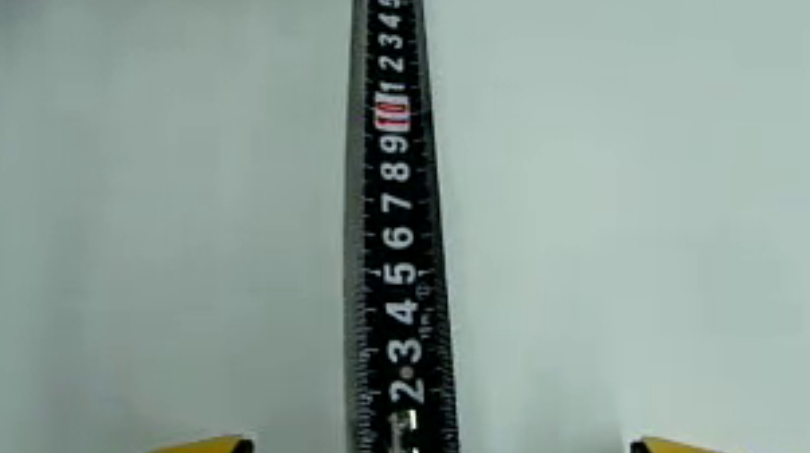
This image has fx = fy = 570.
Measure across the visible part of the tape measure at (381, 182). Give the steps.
Actual span ≈ 2.5 cm
Edges: (350, 184), (435, 179)
Apparent span = √((435 − 350)² + (184 − 179)²) = 85 px
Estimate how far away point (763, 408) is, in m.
0.14
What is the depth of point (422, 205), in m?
0.16
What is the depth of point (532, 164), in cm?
17.9
